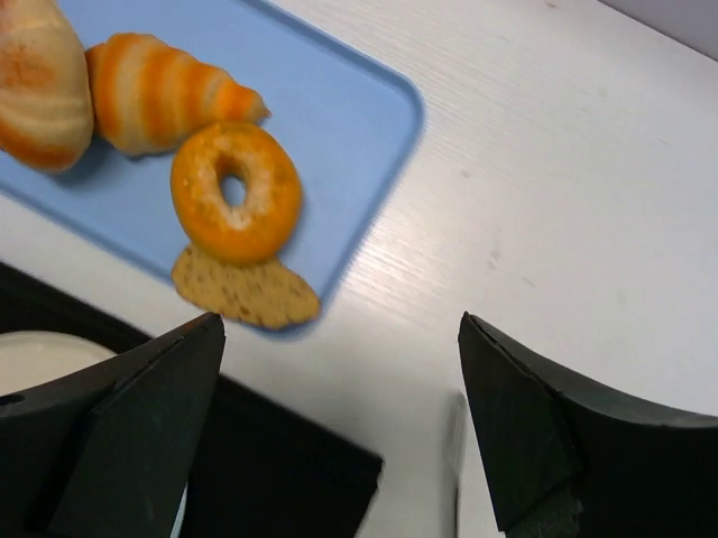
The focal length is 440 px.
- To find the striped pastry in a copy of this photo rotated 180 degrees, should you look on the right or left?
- Right
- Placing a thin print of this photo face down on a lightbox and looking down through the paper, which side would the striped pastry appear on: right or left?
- Right
